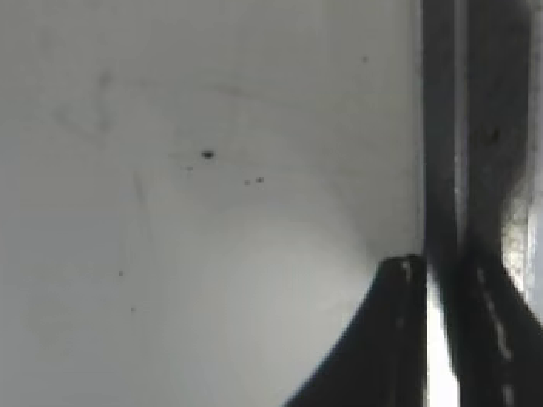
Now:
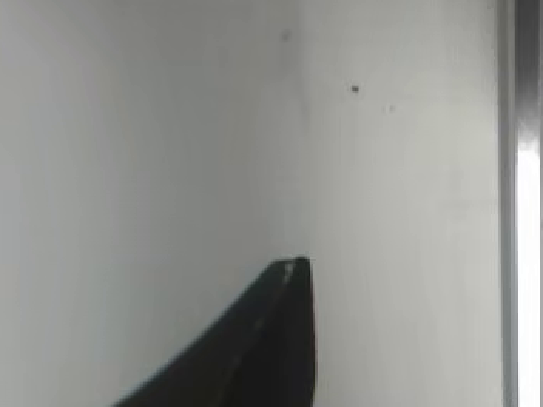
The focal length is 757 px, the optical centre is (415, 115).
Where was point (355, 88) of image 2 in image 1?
[208, 154]
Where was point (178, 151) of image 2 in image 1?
out of view
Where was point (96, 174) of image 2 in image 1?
out of view
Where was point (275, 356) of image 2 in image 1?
on the gripper
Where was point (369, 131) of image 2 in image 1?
[233, 213]
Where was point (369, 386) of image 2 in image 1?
out of view
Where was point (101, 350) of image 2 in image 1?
out of view
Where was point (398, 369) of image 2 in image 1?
out of view
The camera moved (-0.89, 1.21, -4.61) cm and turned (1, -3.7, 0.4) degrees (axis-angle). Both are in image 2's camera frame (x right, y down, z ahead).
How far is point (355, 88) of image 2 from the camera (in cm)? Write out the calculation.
Match in image 1: (208, 154)
Lens distortion: small
Without the rotation = (208, 154) rotated by (-1, 3.7, -0.4) degrees = (260, 168)
Shift in x = 260 - 355 = -95 px
Pixels from centre = 260 - 415 = -155 px
Depth = (focal length × move right - pixels from centre × move ahead) / shift = (757 × (-0.89) - (-155) × (-4.61)) / (-95) = (-673.73 - 714.55) / (-95) = -1388.28 / (-95) = 14.6 cm
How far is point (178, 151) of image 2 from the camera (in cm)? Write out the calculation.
Match in image 1: out of view, so can't triangulate
Depth by eye ≈ 15.5 cm
